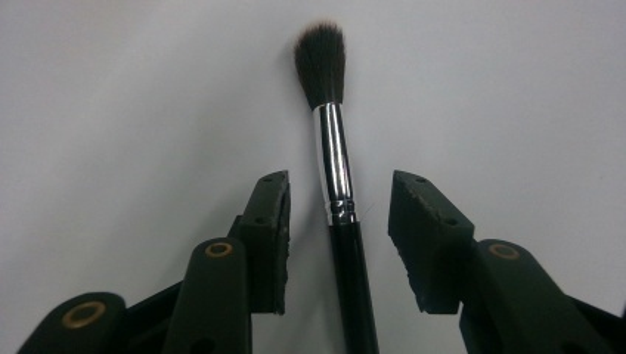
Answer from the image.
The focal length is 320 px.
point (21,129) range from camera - 13 centimeters
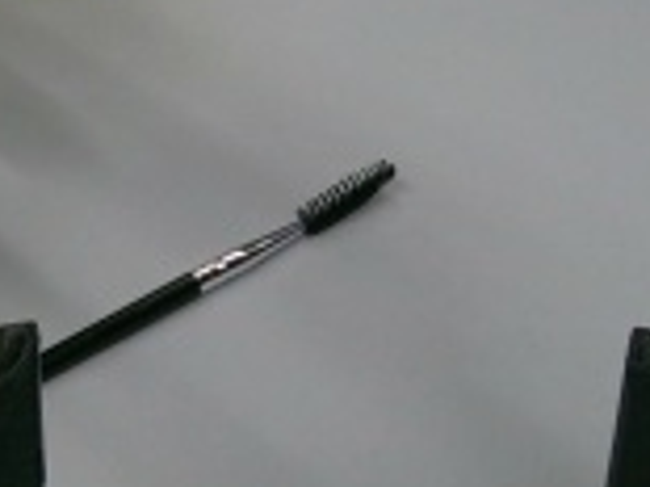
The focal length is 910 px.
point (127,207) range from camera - 23 centimeters
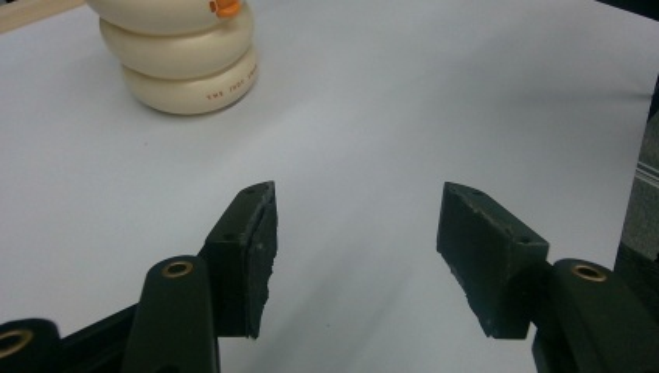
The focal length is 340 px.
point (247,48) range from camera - 25 centimeters
